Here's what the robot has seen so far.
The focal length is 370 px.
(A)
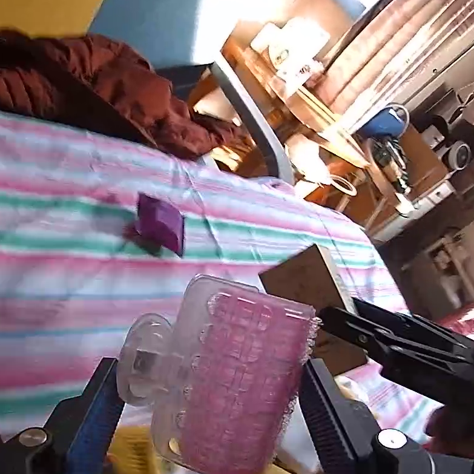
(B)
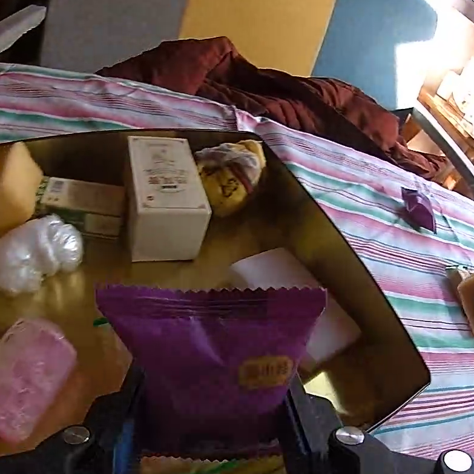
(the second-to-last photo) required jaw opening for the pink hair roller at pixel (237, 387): 5.7 cm
